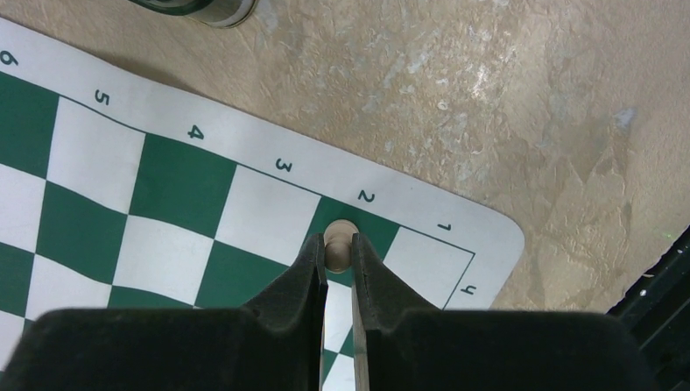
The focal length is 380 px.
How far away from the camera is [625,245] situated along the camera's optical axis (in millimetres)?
173

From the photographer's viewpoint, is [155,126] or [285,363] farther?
[155,126]

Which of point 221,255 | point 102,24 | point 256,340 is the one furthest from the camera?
point 221,255

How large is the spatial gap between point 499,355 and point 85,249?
0.186 m

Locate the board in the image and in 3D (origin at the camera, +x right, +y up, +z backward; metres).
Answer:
(166, 197), at (-0.075, -0.001, -0.159)

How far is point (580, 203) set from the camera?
16.6 centimetres

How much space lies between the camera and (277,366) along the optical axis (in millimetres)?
50

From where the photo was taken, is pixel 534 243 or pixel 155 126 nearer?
pixel 155 126

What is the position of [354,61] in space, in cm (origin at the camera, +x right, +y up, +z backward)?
(0.3, 5.1, -14.6)

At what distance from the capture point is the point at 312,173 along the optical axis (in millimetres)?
158

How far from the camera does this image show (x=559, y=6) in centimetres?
14.2

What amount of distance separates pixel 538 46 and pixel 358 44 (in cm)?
6.9

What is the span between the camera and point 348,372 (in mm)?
190

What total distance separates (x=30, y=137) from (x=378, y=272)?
0.151 m

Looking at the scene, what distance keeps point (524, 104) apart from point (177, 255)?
0.526 ft

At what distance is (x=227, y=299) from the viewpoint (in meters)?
0.176

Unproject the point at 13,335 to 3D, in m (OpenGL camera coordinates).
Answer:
(-0.160, -0.067, -0.179)

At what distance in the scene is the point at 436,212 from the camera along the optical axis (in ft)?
0.540

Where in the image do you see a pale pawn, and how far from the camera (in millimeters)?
(339, 243), 151 millimeters
